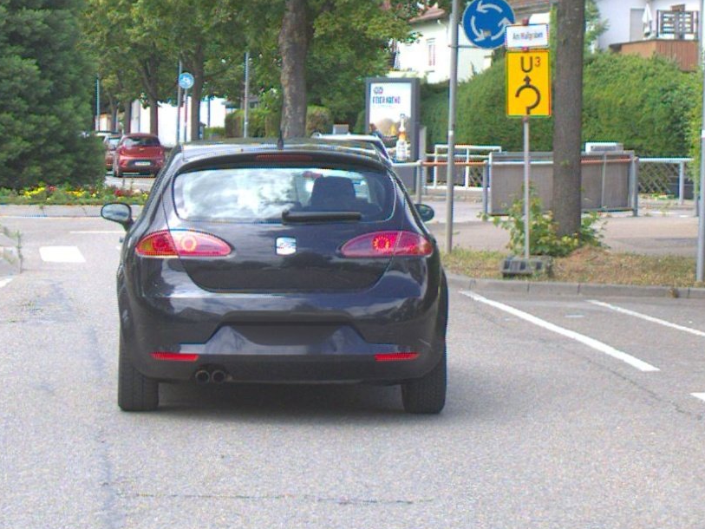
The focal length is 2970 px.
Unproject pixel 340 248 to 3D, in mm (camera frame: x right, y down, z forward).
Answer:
(-61, -79, 14582)

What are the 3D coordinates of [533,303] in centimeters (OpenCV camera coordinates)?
(157, 34, 2602)

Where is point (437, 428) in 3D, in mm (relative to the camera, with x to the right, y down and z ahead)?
(431, 835, 15284)

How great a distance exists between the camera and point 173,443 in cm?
1437

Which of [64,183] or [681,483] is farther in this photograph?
[64,183]

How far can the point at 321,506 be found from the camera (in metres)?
12.1

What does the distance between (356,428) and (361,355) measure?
0.75 m

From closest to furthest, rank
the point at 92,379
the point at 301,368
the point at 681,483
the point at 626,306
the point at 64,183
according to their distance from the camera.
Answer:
the point at 681,483, the point at 301,368, the point at 92,379, the point at 626,306, the point at 64,183

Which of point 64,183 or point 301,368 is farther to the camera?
point 64,183

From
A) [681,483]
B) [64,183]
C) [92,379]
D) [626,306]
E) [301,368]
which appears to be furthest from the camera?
[64,183]

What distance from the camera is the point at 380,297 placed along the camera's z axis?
14745 mm

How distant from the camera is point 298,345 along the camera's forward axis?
14615 mm

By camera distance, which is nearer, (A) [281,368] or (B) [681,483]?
(B) [681,483]

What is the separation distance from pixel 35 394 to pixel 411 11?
57.1m

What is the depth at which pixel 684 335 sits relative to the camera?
2223 centimetres

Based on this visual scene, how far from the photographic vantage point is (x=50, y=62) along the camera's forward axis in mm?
52866

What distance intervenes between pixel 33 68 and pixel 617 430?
38.3 meters

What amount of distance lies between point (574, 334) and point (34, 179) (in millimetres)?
31682

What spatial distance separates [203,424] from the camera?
15301 millimetres

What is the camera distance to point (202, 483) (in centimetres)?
1288

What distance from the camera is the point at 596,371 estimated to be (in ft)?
62.2

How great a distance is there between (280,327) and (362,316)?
45 centimetres

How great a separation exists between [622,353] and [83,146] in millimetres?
33914
